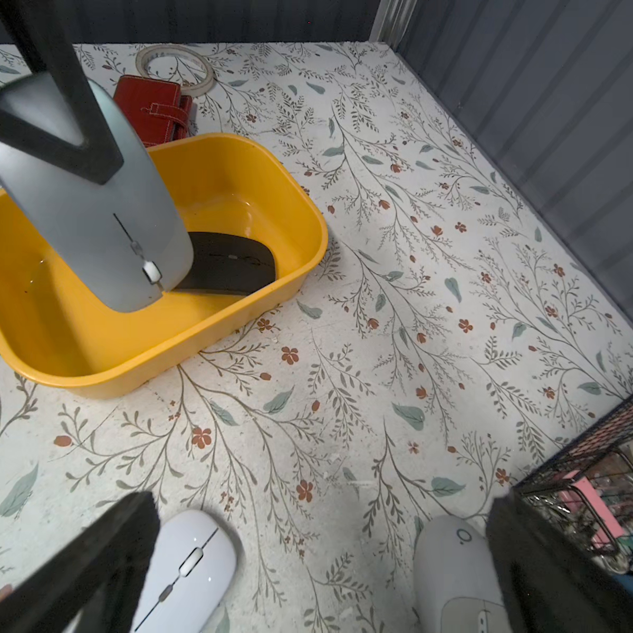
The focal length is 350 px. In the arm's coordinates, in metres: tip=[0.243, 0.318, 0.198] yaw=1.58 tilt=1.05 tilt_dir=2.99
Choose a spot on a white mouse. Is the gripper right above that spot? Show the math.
White mouse: at (192, 565)
Where the gripper would land: (258, 535)
Gap right in the picture ≈ -0.040 m
Gap up in the picture ≈ -0.016 m
Picture right, in the arm's axes = (cos(yaw), sin(yaw)) = (cos(1.58), sin(1.58)) = (-0.009, 1.000)
Picture up, in the arm's axes = (-sin(yaw), cos(yaw)) = (-1.000, -0.009)
Move = gap right × picture right + gap up × picture up = -0.040 × (-0.009, 1.000) + (-0.016) × (-1.000, -0.009) = (0.016, -0.040) m
New position = tip + move = (0.243, 0.318) + (0.016, -0.040) = (0.259, 0.278) m
Distance to move = √(0.016² + (-0.040)²) = 0.043 m
Lined up (within 0.02 m)? 0.043 ≥ 0.02, so no
